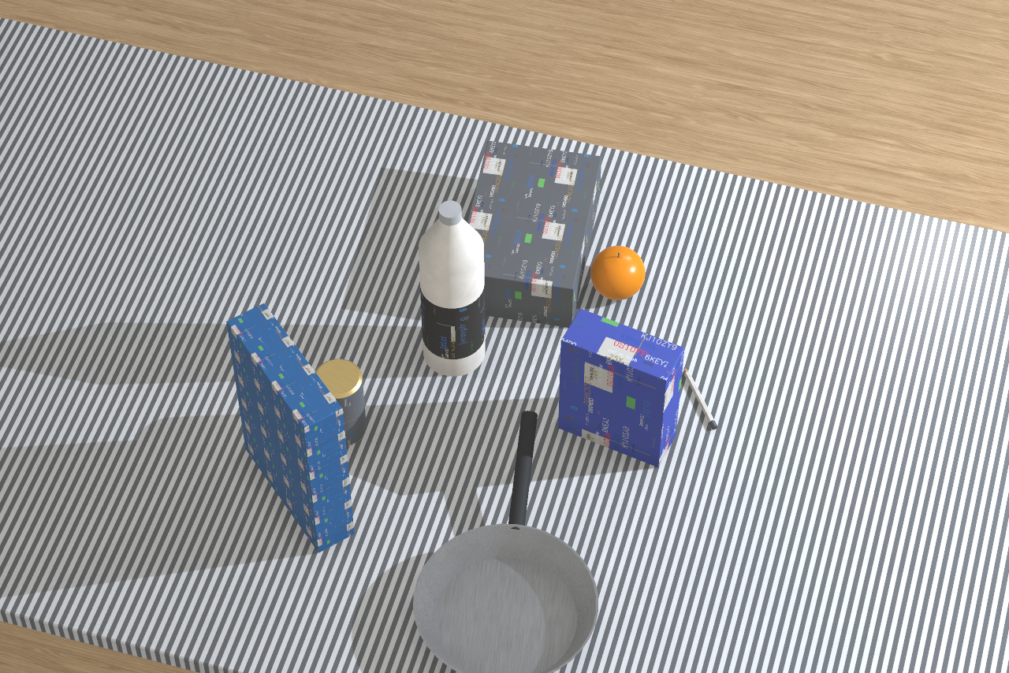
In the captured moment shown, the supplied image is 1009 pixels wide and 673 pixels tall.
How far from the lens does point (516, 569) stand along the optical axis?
125.72 inches

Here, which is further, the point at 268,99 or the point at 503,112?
the point at 503,112

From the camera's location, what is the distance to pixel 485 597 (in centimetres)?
316.7

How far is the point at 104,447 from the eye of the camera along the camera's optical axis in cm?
331.7

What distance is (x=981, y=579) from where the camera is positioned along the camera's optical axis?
3188mm

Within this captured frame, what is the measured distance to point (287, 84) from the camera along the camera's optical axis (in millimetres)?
3730

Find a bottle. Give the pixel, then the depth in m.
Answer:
(452,293), 3.241 m

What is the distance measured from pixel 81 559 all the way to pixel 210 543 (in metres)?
0.172

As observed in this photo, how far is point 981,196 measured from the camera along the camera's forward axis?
14.425ft

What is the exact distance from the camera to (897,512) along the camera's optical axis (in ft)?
10.670

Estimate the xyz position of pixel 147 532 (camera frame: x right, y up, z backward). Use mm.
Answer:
(-478, -262, -3233)

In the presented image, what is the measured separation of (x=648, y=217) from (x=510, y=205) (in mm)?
230

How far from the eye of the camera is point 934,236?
3544 millimetres

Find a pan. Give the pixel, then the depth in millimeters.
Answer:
(507, 591), 3173 millimeters

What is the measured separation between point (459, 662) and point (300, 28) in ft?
6.167

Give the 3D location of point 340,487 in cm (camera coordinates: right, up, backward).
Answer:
(-21.2, -19.6, -312.9)

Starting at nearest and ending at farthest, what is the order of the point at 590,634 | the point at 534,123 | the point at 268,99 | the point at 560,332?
the point at 590,634, the point at 560,332, the point at 268,99, the point at 534,123

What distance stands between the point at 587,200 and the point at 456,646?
71.3 centimetres

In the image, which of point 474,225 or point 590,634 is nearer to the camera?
point 590,634
